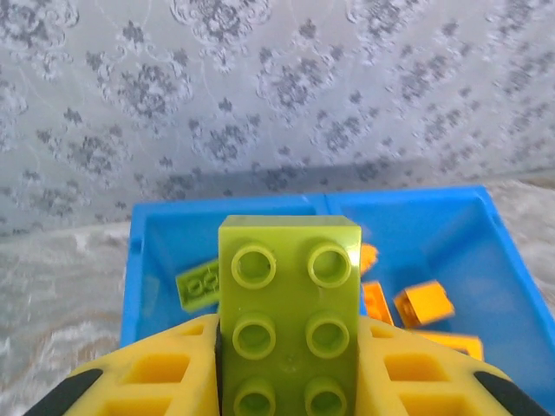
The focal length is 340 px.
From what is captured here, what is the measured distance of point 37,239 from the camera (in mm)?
352

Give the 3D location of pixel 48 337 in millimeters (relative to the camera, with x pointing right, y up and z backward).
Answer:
(-212, -117, -305)

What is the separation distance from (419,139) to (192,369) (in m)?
0.375

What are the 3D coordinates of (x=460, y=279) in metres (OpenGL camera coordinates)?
(0.175, -0.070, -0.332)

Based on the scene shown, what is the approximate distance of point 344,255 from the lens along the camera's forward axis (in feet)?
0.239

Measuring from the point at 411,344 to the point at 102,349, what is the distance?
1.039 feet

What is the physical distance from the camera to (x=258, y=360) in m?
0.076

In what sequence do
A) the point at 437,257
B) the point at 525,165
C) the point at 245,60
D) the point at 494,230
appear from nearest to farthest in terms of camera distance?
the point at 245,60 → the point at 494,230 → the point at 437,257 → the point at 525,165

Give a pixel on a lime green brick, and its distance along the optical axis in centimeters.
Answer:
(289,295), 7.5 centimeters

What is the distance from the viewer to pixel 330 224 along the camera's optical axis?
7.7cm

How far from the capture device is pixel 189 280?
318mm

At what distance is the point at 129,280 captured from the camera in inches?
9.06

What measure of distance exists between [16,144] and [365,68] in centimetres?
28.7

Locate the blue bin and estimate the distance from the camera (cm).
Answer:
(139, 260), 23.8 cm

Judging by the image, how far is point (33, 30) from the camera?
0.664 ft

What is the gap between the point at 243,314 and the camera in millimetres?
75

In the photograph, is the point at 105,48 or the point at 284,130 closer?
the point at 105,48

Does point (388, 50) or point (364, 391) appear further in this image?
point (388, 50)

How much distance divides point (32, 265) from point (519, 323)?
17.52 inches
